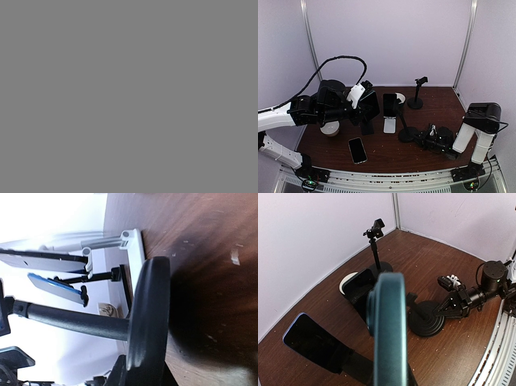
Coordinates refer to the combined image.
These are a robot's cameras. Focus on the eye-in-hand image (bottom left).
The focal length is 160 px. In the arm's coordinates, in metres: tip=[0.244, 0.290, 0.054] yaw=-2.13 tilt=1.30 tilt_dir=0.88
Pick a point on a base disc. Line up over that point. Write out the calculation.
Base disc: at (147, 316)
Where the gripper would land: (200, 344)
Gap right in the picture: about 0.009 m (measured parallel to the ground, though from here the point appears left of the landing spot)
Gap up in the picture: about 0.040 m
Picture right, in the arm's axes = (cos(yaw), sin(yaw)) = (cos(-2.13), sin(-2.13)) = (-0.531, -0.848)
Picture up, in the arm's axes = (-sin(yaw), cos(yaw)) = (0.848, -0.531)
Move = gap right * picture right + gap up * picture up = 0.009 * (-0.531, -0.848) + 0.040 * (0.848, -0.531) = (0.029, -0.029) m
New position = tip + move = (0.244, 0.290) + (0.029, -0.029) = (0.273, 0.261) m
Distance to move = sqrt(0.029^2 + (-0.029)^2) = 0.041 m
Lined up already (within 0.02 m)? 0.041 >= 0.02, so no
